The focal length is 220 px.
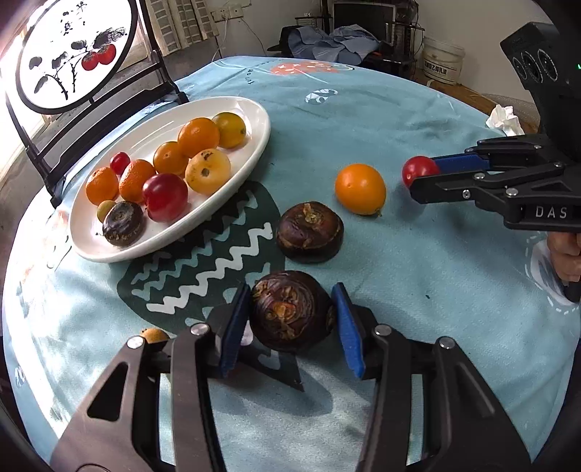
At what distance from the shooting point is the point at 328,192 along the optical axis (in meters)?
0.174

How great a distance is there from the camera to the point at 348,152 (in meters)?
0.202

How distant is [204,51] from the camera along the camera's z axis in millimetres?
796

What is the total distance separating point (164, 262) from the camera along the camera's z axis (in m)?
0.155

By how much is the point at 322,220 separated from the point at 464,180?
0.093 meters

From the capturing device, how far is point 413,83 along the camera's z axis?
1.055 feet

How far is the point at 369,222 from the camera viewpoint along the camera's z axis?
0.510ft

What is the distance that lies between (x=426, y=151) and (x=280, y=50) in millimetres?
1218

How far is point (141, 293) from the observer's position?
129 mm

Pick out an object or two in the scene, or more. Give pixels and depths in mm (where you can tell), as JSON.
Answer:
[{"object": "dark water chestnut", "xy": [290, 316]}, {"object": "tablecloth", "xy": [435, 254], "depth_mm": 132}, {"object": "orange fruit", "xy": [360, 188], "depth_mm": 143}, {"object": "white oval plate", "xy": [254, 109], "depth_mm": 222}]

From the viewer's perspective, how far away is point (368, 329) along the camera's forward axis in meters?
0.079

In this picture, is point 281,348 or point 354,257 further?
point 354,257

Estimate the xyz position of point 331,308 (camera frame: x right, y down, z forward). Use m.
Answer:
(0.021, 0.041, 0.111)

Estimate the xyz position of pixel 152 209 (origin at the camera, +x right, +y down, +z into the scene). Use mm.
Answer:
(-104, -16, 145)

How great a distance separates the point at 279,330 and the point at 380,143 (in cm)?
20.2

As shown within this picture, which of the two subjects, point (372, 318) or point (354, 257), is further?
point (354, 257)

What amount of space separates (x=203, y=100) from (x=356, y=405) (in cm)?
36.5

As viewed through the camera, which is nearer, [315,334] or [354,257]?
[315,334]
